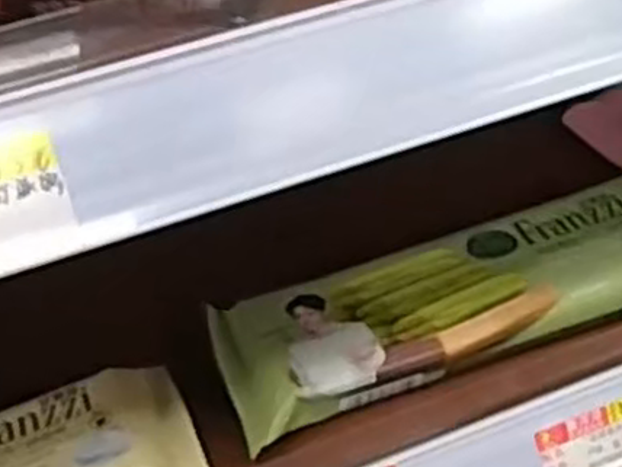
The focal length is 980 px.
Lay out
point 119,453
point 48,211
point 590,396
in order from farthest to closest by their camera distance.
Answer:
1. point 590,396
2. point 119,453
3. point 48,211

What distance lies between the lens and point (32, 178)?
0.24 m

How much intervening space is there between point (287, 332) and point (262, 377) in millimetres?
20

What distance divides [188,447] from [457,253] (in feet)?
0.44

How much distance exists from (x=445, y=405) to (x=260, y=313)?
0.08 m

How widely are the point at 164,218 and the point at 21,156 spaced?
39mm

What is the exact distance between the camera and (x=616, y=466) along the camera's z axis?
0.38 metres

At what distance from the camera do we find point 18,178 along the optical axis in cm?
24.1

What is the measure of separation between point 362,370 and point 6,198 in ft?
0.52

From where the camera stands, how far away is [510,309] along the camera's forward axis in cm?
36.5

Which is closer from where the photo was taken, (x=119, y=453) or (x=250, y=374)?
(x=119, y=453)

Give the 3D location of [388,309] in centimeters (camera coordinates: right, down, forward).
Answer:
(3.0, 2.9, 37.9)

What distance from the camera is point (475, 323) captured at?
364 mm

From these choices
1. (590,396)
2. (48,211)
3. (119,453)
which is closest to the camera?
(48,211)

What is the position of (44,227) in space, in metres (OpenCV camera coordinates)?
(-0.066, -0.002, 0.244)

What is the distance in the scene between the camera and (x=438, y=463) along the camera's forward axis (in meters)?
0.36

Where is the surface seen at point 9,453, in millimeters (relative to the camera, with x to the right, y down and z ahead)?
(-105, 76, 349)

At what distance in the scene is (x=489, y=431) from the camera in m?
0.36

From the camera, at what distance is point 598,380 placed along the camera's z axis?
1.219 feet

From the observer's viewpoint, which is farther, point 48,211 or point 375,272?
point 375,272

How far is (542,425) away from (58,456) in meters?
0.17

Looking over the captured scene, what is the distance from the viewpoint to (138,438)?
0.35 metres
